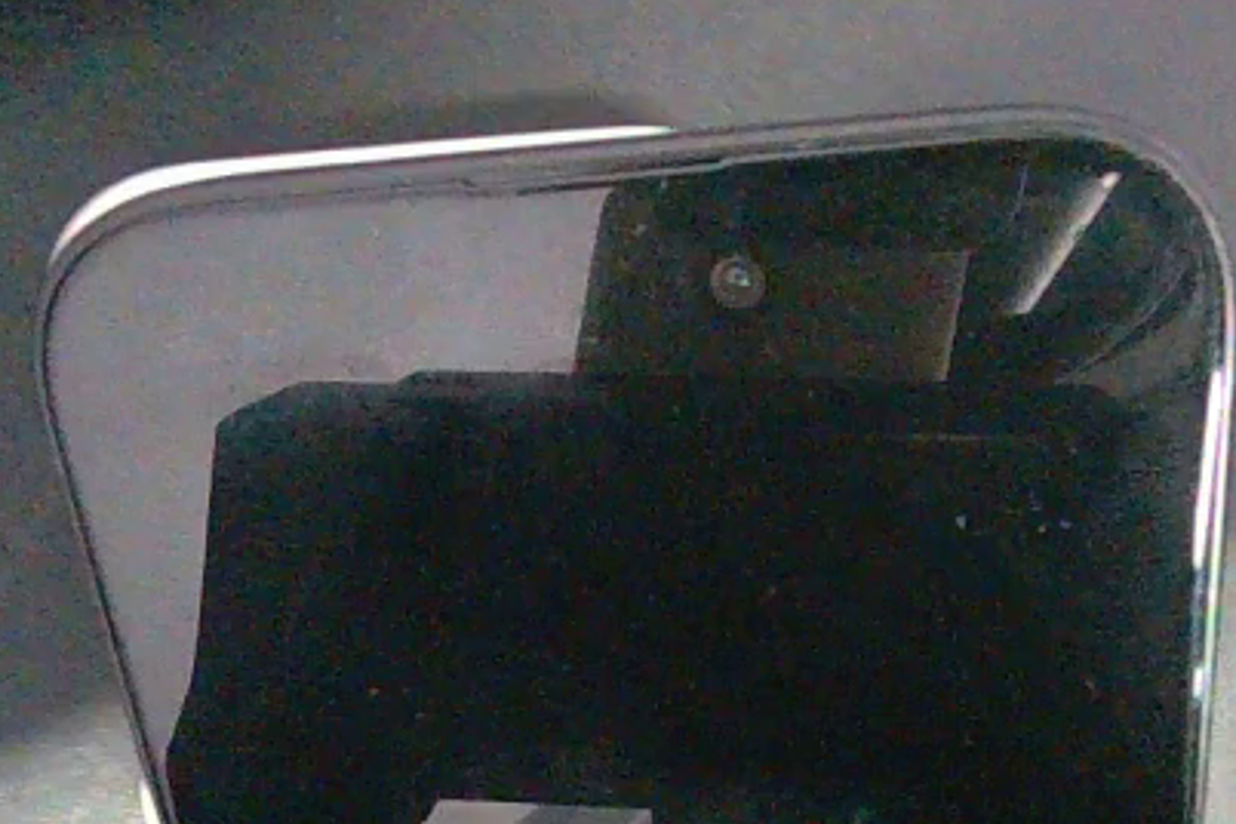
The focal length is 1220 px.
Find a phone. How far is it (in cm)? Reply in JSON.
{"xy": [730, 499], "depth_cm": 7.8}
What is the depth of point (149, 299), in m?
0.080
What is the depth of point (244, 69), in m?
0.122
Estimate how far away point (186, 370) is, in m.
0.080
